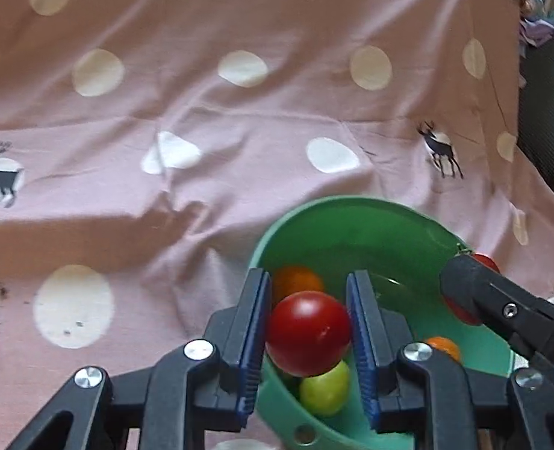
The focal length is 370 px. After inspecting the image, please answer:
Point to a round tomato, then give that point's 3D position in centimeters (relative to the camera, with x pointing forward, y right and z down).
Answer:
(309,331), at (10.9, 0.9, 3.2)

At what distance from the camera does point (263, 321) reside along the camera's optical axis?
0.106 meters

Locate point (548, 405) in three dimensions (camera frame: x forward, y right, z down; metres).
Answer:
(0.055, 0.055, 0.040)

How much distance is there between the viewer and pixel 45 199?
0.294 meters

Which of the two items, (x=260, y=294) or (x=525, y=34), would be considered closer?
(x=260, y=294)

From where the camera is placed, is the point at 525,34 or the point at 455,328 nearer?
the point at 455,328

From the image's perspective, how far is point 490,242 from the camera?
16.06 inches

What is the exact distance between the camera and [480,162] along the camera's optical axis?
51.9 centimetres

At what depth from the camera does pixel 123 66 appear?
409 millimetres

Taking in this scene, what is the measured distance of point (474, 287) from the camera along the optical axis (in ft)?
0.374

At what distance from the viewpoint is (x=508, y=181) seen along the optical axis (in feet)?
1.749

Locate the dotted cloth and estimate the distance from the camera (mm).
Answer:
[132, 66], 413 mm

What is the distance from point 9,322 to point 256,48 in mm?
454

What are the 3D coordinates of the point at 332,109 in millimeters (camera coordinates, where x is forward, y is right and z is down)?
(498, 77, -161)

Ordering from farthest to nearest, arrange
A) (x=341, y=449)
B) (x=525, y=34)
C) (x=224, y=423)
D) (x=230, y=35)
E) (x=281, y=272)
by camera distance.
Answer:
(x=525, y=34) > (x=230, y=35) > (x=281, y=272) > (x=341, y=449) > (x=224, y=423)

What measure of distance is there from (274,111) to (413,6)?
0.980 ft

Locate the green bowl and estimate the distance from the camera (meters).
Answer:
(367, 229), 0.314 meters

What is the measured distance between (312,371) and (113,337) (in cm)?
19.3

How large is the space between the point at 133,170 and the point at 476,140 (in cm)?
50.2

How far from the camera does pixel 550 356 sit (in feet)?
0.210
